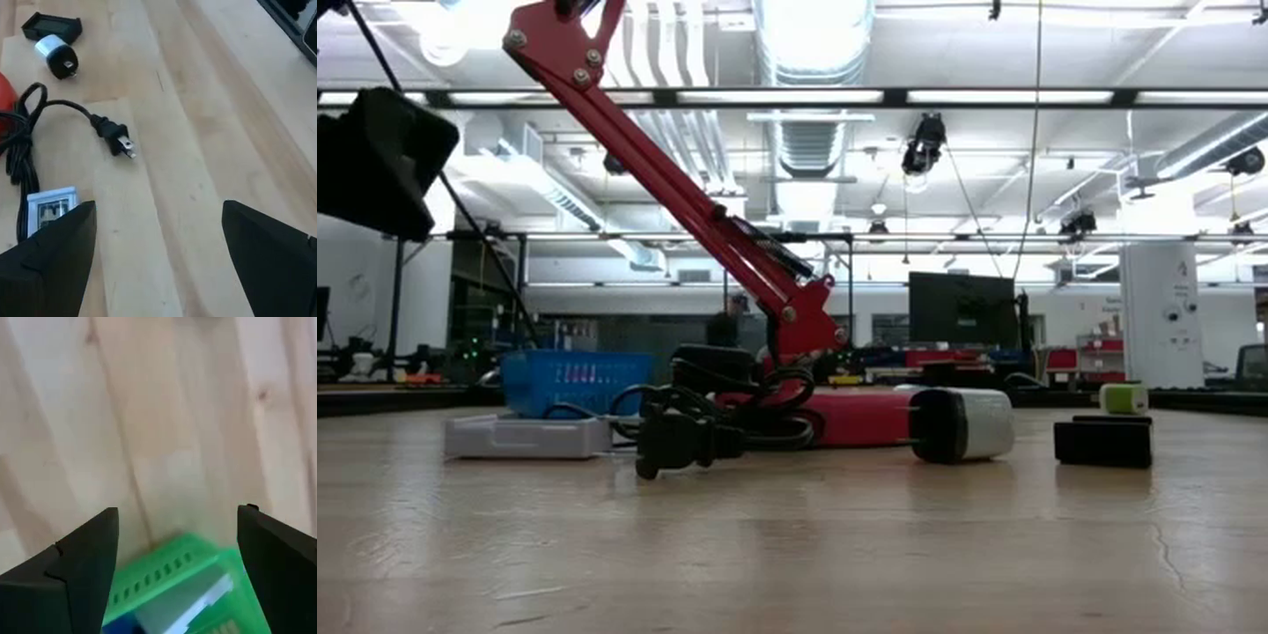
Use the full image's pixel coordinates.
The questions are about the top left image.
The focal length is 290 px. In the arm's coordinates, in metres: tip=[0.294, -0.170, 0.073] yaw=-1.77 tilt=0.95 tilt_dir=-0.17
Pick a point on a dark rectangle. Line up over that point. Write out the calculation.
Dark rectangle: pixel (53, 25)
Spot straight below the gripper: (158, 269)
Gap right in the image ≈ -0.110 m
Gap up in the image ≈ 0.271 m
Image right, in the arm's axes = (cos(yaw), sin(yaw)) = (cos(-1.77), sin(-1.77)) = (-0.198, -0.980)
Image up, in the arm's axes = (-sin(yaw), cos(yaw)) = (0.980, -0.198)
Move = gap right * image right + gap up * image up = -0.110 * (-0.198, -0.980) + 0.271 * (0.980, -0.198) = (0.287, 0.054) m
Target = tip + move = (0.294, -0.170) + (0.287, 0.054) = (0.581, -0.116) m
Distance to move = sqrt(0.287^2 + 0.054^2) = 0.292 m
Already lined up (within 0.02 m)? 0.292 >= 0.02, so no
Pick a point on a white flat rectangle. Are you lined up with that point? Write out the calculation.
White flat rectangle: pixel (53, 209)
Spot straight below the gripper: (158, 269)
Gap right in the image ≈ -0.071 m
Gap up in the image ≈ 0.039 m
Image right, in the arm's axes = (cos(yaw), sin(yaw)) = (cos(-1.77), sin(-1.77)) = (-0.198, -0.980)
Image up, in the arm's axes = (-sin(yaw), cos(yaw)) = (0.980, -0.198)
Move = gap right * image right + gap up * image up = -0.071 * (-0.198, -0.980) + 0.039 * (0.980, -0.198) = (0.052, 0.062) m
Target = tip + move = (0.294, -0.170) + (0.052, 0.062) = (0.346, -0.108) m
Distance to move = sqrt(0.052^2 + 0.062^2) = 0.081 m
Lined up (within 0.02 m)? 0.081 >= 0.02, so no
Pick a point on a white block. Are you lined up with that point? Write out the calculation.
White block: pixel (58, 58)
Spot straight below the gripper: (158, 269)
Gap right in the image ≈ -0.089 m
Gap up in the image ≈ 0.192 m
Image right, in the arm's axes = (cos(yaw), sin(yaw)) = (cos(-1.77), sin(-1.77)) = (-0.198, -0.980)
Image up, in the arm's axes = (-sin(yaw), cos(yaw)) = (0.980, -0.198)
Move = gap right * image right + gap up * image up = -0.089 * (-0.198, -0.980) + 0.192 * (0.980, -0.198) = (0.206, 0.049) m
Target = tip + move = (0.294, -0.170) + (0.206, 0.049) = (0.500, -0.121) m
Distance to move = sqrt(0.206^2 + 0.049^2) = 0.212 m
Lined up (within 0.02 m)? 0.212 >= 0.02, so no
